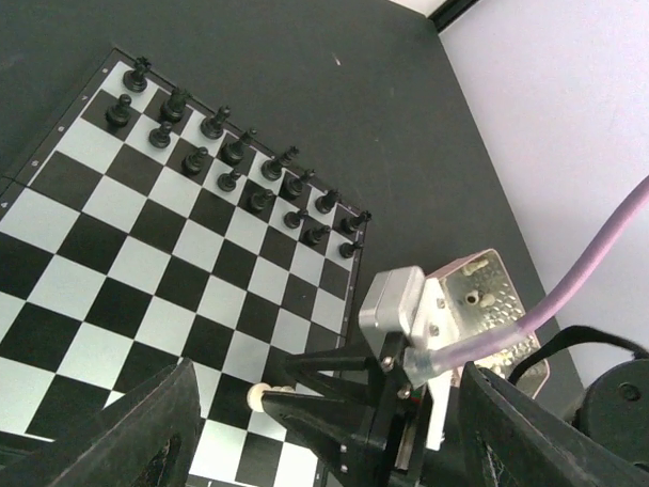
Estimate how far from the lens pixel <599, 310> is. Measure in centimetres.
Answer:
About 67.7 centimetres.
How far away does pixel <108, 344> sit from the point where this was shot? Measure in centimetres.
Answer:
About 25.4 centimetres.
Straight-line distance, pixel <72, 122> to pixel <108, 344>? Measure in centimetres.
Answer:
About 15.3 centimetres.
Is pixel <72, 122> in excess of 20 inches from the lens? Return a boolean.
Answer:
False
